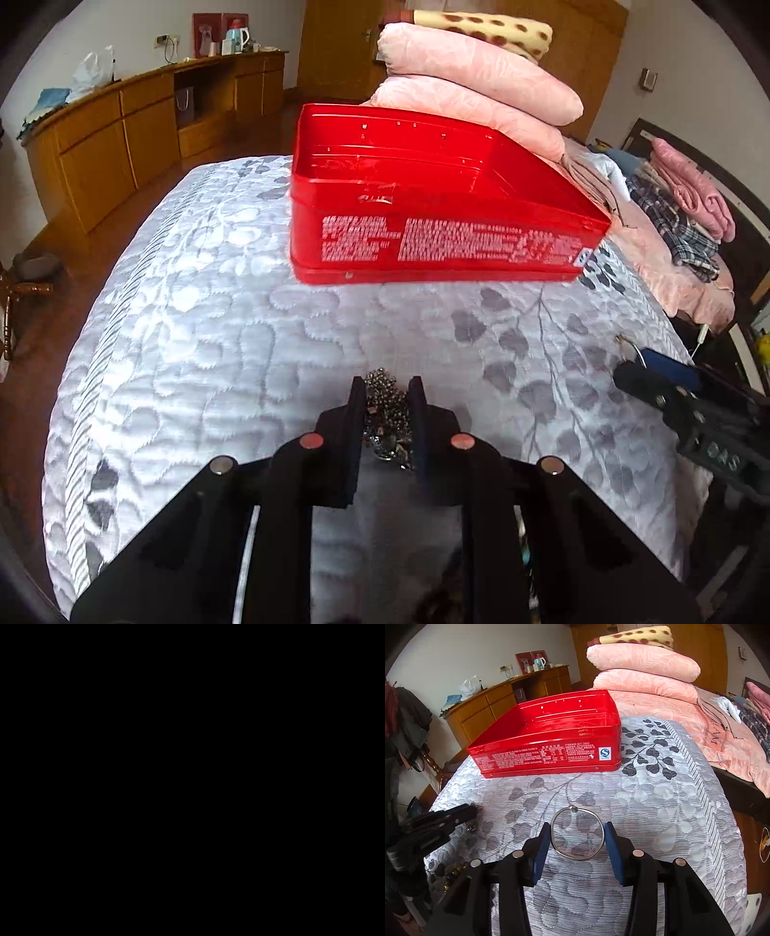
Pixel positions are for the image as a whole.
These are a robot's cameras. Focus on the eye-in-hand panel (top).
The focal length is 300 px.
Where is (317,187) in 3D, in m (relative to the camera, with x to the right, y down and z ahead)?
(-0.033, -0.060, 0.126)

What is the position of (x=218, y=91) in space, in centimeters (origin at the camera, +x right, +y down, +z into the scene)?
(-117.8, -156.7, 135.3)

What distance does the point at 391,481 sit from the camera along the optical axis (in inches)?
4.43

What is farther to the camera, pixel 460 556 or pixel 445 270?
pixel 445 270

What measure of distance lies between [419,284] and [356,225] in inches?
2.50

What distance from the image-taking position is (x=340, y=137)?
29.9 centimetres

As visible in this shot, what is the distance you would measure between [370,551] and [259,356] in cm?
10.6

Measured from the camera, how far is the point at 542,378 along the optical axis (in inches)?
6.31

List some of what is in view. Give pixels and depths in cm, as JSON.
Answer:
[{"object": "quilted bedspread", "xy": [202, 336], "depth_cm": 13.9}]

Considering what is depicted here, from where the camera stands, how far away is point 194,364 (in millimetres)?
128

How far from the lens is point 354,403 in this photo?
3.84 inches

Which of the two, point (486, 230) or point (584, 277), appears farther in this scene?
point (584, 277)

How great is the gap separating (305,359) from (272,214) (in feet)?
0.458

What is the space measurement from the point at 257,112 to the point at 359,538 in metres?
2.659

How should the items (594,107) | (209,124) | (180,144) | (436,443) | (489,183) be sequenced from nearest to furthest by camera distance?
(436,443) → (489,183) → (180,144) → (209,124) → (594,107)

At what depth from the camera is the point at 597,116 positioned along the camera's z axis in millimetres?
2123

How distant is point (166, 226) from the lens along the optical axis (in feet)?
0.629

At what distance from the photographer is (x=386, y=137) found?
1.022ft
